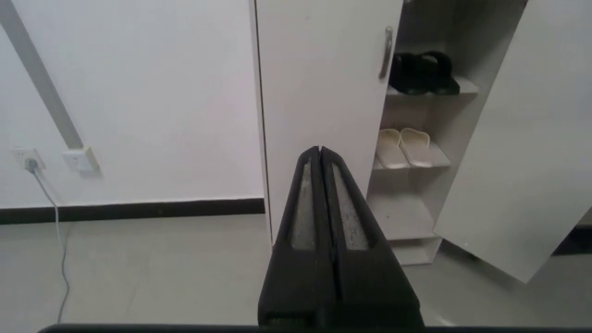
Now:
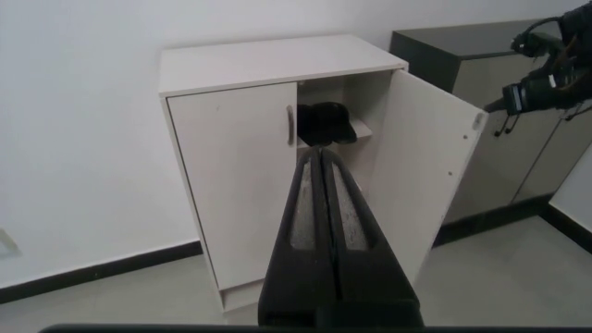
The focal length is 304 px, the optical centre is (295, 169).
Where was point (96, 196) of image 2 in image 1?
[172, 130]
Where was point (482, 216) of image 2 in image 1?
out of view
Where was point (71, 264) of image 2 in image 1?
[141, 197]
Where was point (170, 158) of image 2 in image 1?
[246, 100]
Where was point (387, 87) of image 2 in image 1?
[512, 26]
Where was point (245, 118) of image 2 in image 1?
[339, 34]
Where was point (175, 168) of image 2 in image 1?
[249, 112]
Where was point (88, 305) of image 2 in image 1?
[149, 239]
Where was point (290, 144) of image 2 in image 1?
[381, 80]
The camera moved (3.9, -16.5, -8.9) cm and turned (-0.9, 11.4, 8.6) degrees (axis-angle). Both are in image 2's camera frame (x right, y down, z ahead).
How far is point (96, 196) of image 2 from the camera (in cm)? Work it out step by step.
Match in image 1: (172, 130)
Lens distortion: small
With the camera's turn undone = (172, 130) rotated by (0.9, -11.4, -8.6) degrees = (89, 146)
Disparity in y = 146 - 196 = -50 px
Pixels from centre = 146 - 169 = -23 px
Depth = (focal length × move down - pixels from centre × move ahead) / disparity = (304 × (-16.5) - (-23) × (-8.9)) / (-50) = (-5016 - 204.7) / (-50) = -5220.7 / (-50) = 104.4 cm
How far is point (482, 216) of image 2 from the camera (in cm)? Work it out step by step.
Match in image 1: out of view, so can't triangulate
Depth ≈ 138.3 cm
